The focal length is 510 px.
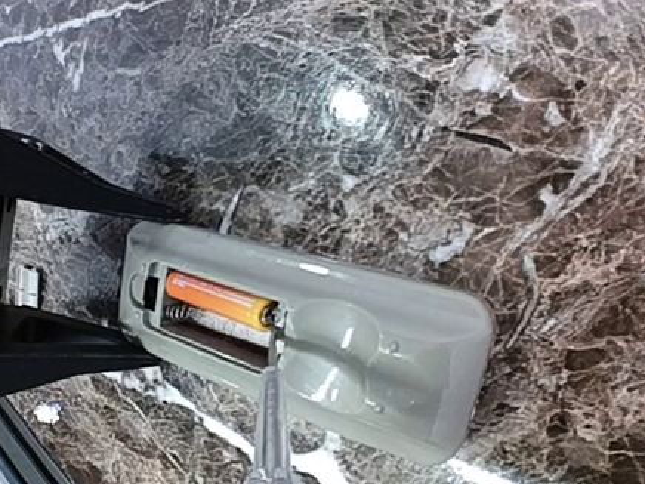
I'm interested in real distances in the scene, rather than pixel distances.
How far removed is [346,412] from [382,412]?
11mm

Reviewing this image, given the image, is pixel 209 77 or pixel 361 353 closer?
pixel 361 353

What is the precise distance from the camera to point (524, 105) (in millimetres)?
132

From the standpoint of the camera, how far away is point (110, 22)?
21.6 centimetres

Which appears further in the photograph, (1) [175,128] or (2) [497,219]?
(1) [175,128]

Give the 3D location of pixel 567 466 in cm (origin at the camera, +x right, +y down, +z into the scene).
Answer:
(7.0, 6.2, 12.3)

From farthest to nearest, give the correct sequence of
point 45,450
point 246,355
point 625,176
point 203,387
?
point 45,450
point 203,387
point 246,355
point 625,176

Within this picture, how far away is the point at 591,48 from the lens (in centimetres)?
12.3

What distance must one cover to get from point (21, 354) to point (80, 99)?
0.136 metres

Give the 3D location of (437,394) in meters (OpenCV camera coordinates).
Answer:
(0.029, 0.037, 0.120)

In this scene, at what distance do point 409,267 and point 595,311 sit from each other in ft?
0.182

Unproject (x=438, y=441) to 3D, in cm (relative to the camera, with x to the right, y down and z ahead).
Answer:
(3.1, 5.1, 12.1)

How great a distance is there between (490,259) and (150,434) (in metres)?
0.154

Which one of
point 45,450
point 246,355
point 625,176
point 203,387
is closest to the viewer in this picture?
point 625,176

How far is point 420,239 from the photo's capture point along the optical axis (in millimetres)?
146

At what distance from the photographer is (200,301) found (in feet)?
0.515

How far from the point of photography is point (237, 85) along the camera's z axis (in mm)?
178

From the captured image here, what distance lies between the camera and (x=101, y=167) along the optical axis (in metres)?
0.213

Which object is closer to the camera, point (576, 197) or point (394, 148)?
point (576, 197)

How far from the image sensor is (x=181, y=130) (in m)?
0.191

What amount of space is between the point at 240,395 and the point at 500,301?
3.78 inches

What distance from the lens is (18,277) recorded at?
0.245 m

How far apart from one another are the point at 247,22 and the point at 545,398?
16.1 centimetres
